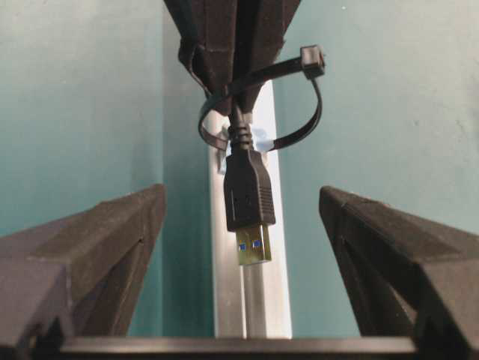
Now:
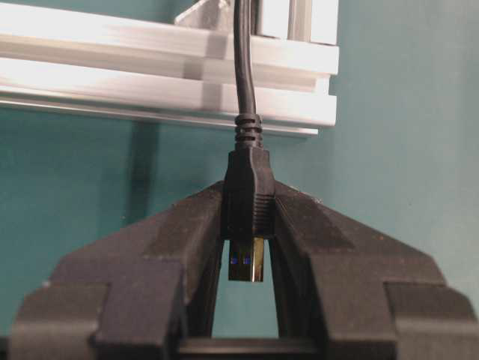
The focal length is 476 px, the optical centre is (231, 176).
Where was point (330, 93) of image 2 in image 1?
out of view
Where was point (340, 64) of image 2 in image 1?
out of view
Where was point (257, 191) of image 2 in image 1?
moved
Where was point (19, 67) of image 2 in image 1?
out of view
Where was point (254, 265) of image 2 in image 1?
moved
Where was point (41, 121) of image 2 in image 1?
out of view
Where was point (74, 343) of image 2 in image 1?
out of view
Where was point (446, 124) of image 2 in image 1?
out of view
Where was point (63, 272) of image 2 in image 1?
on the gripper
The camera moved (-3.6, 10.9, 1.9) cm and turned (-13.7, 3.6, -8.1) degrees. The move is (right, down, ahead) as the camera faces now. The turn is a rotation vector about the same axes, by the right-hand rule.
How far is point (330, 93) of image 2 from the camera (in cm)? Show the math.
In image 1: out of view, so can't triangulate
Estimated depth ≈ 20.1 cm
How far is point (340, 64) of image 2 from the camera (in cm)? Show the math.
In image 1: out of view, so can't triangulate
Estimated depth ≈ 20.3 cm
